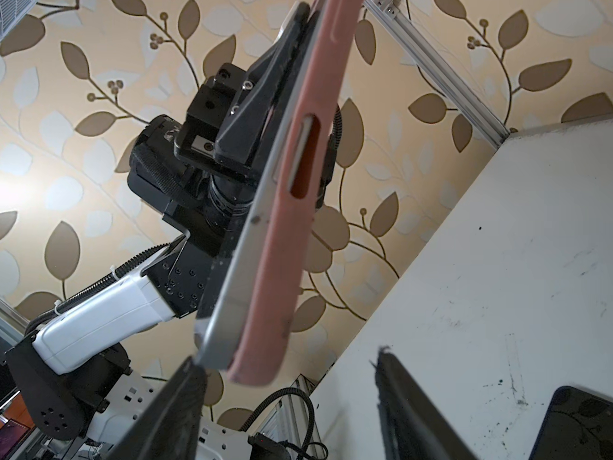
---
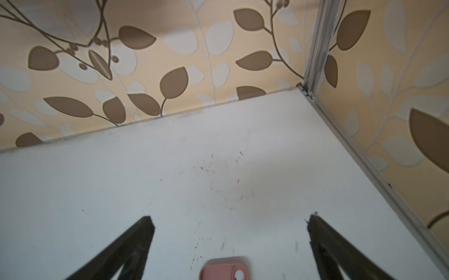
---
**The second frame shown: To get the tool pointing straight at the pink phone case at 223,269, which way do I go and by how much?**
0.8 cm to the left, 19.0 cm down

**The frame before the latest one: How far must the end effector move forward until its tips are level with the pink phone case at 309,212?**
about 0.9 cm

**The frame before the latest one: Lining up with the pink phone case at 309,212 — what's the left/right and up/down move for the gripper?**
0.6 cm to the right, 4.7 cm up

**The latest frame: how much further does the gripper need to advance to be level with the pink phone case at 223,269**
about 6.7 cm

